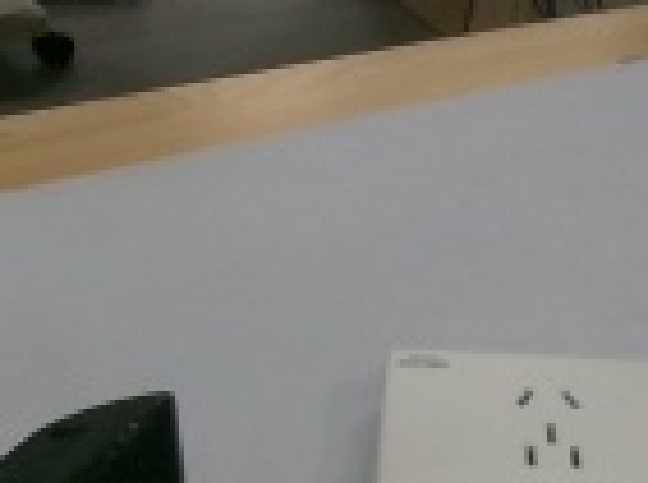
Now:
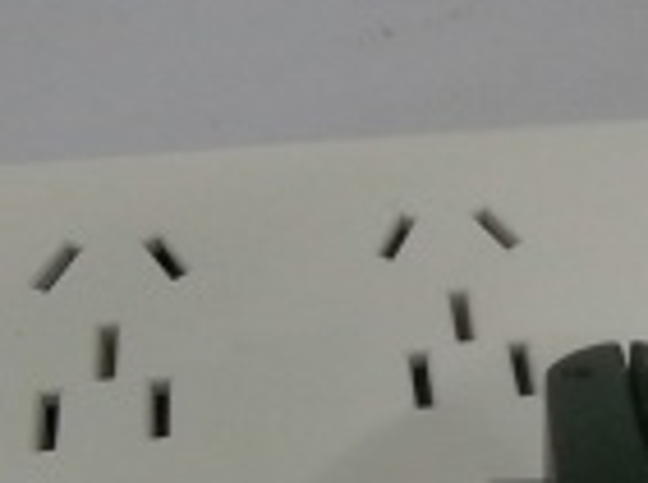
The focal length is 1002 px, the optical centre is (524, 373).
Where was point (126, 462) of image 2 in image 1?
[564, 474]
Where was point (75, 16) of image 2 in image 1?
[482, 289]
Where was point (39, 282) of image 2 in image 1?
[518, 402]
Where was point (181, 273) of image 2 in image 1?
[577, 407]
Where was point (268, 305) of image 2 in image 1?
[616, 424]
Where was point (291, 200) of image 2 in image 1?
[622, 383]
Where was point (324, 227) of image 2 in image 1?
[637, 396]
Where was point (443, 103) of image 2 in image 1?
out of view
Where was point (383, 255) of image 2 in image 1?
out of view
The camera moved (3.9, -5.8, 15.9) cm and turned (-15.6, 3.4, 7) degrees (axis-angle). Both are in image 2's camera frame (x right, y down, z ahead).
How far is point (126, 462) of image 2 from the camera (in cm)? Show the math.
In image 1: (564, 474)
Lens distortion: small
With the camera's turn undone = (564, 474) rotated by (15.6, -3.4, -7) degrees = (500, 198)
Shift in x = 500 - 126 = 374 px
Pixels from centre = 500 - 524 = -24 px
Depth = (focal length × move right - pixels from centre × move ahead) / shift = (1002 × 3.9 - (-24) × 15.9) / 374 = (3907.8 - (-381.6)) / 374 = 4289.4 / 374 = 11.5 cm
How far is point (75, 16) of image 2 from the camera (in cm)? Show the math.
In image 1: (482, 289)
Lens distortion: small
With the camera's turn undone = (482, 289) rotated by (15.6, -3.4, -7) degrees = (389, 10)
Shift in x = 389 - 75 = 314 px
Pixels from centre = 389 - 524 = -135 px
Depth = (focal length × move right - pixels from centre × move ahead) / shift = (1002 × 3.9 - (-135) × 15.9) / 314 = (3907.8 - (-2146.5)) / 314 = 6054.3 / 314 = 19.3 cm
